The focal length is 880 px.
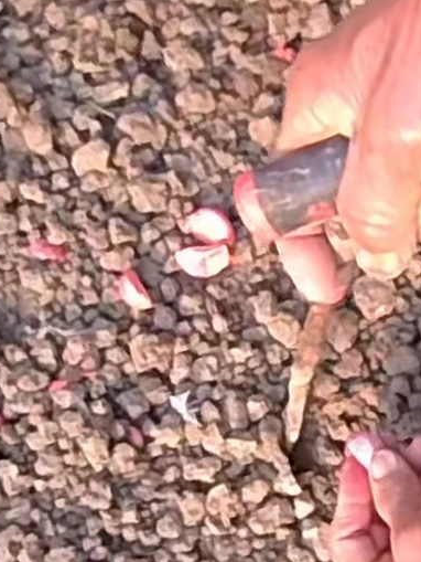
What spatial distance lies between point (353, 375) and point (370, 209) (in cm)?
25.2

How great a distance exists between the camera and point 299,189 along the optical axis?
11.78 inches

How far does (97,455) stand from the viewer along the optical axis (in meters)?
0.489

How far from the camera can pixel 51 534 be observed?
0.484m

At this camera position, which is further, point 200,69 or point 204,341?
point 200,69

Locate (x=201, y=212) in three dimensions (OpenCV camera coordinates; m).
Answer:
(-0.006, -0.041, 0.550)

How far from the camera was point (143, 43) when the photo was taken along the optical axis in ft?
2.001

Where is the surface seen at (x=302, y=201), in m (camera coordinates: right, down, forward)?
(0.031, -0.026, 0.300)

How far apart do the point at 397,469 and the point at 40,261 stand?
0.255m

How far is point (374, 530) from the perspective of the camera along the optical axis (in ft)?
1.442

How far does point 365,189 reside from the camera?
0.277 metres

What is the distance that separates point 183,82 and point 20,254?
0.514 ft

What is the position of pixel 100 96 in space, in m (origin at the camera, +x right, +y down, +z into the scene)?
(-0.072, -0.119, 0.592)

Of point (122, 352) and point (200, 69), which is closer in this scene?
point (122, 352)

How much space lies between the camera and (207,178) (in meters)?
0.576

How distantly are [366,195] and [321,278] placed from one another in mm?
58

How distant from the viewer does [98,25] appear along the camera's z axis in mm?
611

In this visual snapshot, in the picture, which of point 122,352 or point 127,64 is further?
point 127,64

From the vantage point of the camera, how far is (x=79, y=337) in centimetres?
51.6

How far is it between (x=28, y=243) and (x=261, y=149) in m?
0.161

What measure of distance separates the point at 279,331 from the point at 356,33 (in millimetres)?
266
